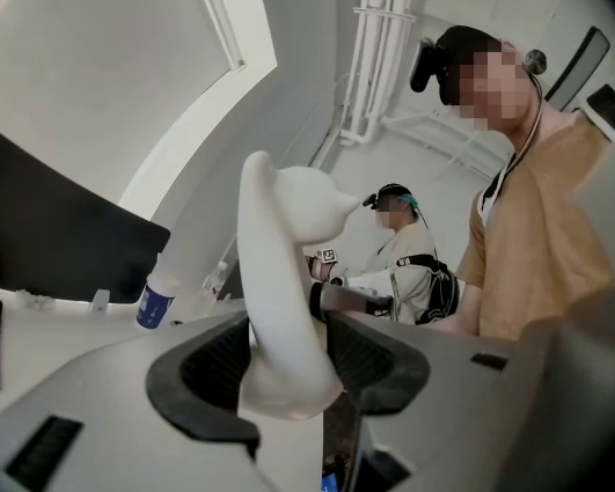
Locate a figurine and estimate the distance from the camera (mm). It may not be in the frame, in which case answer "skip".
(x=280, y=283), 87 mm
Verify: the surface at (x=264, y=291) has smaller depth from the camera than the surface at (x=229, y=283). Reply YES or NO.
YES.
